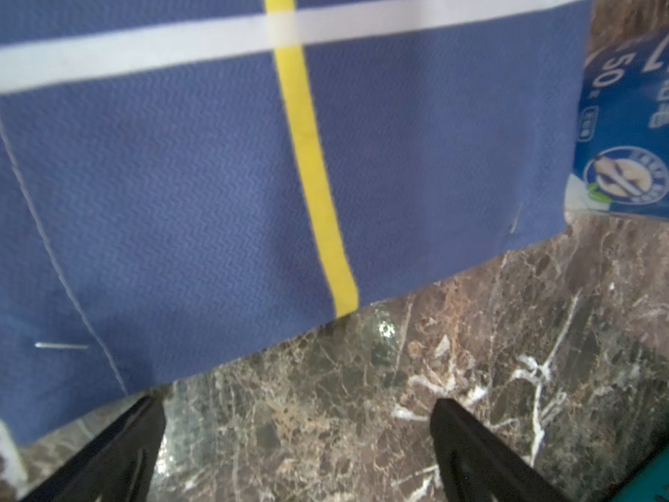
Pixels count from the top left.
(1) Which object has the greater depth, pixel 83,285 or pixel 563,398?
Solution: Pixel 563,398 is the farther one.
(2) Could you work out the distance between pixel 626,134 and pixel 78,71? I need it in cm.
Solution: They're about 17.0 cm apart.
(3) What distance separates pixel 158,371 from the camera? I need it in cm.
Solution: 8.4 cm or so.
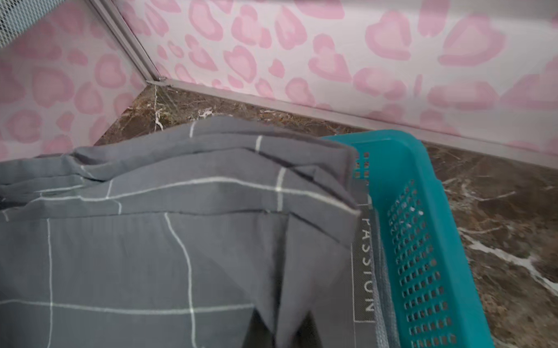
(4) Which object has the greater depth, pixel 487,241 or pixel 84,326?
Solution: Pixel 487,241 is the farther one.
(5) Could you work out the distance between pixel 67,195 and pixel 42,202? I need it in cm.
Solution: They're about 1.9 cm apart.
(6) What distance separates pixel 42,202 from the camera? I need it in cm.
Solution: 16.1 cm or so.
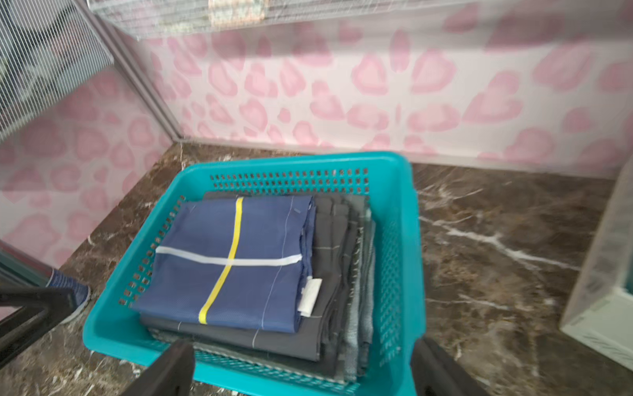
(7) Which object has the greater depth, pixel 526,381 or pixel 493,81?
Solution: Pixel 493,81 is the farther one.
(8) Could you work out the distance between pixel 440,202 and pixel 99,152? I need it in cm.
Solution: They're about 71.8 cm apart.
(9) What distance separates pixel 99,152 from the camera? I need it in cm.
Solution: 58.0 cm or so.
